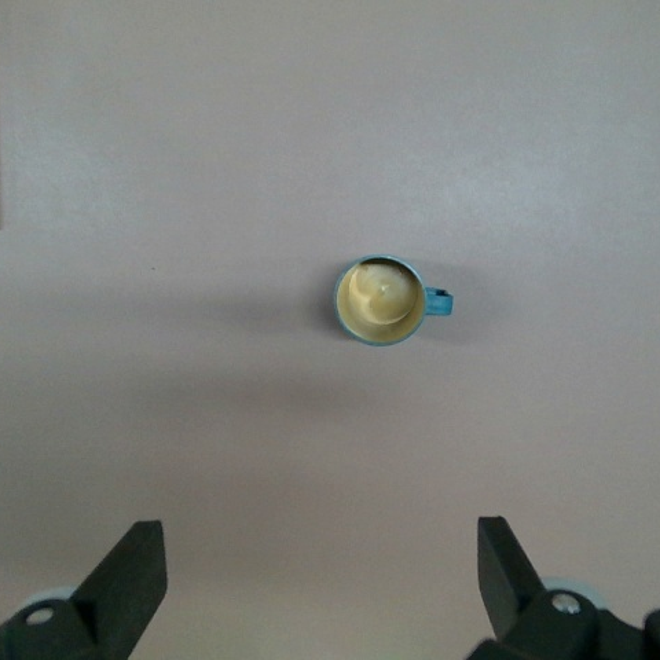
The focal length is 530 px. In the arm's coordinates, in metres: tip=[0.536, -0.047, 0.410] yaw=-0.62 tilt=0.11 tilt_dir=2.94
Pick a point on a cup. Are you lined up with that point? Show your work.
Cup: at (385, 301)
Where the gripper would land: (382, 328)
Offset right in the image ≈ 0.003 m
Offset up in the image ≈ 0.027 m
Image right, in the arm's axes = (cos(yaw), sin(yaw)) = (cos(-0.62), sin(-0.62)) = (0.814, -0.581)
Image up, in the arm's axes = (-sin(yaw), cos(yaw)) = (0.581, 0.814)
Move = offset right * image right + offset up * image up = 0.003 * (0.814, -0.581) + 0.027 * (0.581, 0.814) = (0.018, 0.020) m
New position = tip + move = (0.536, -0.047) + (0.018, 0.020) = (0.554, -0.027) m
Distance to move = sqrt(0.018^2 + 0.020^2) = 0.027 m
Lined up (within 0.02 m)? 0.027 >= 0.02, so no
